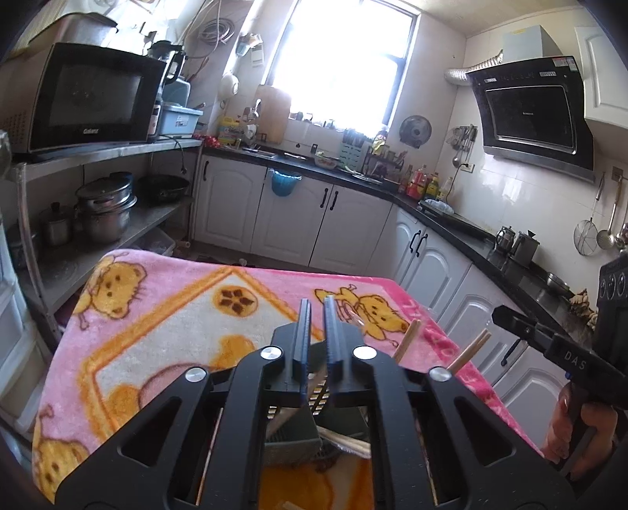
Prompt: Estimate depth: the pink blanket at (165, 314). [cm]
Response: 35.2 cm

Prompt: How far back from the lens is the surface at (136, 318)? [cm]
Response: 31.3 cm

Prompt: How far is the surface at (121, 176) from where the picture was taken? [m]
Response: 0.726 m

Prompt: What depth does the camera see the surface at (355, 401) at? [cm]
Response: 6.5 cm

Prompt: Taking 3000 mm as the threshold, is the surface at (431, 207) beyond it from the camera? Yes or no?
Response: No

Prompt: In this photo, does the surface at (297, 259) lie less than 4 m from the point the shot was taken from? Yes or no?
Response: Yes

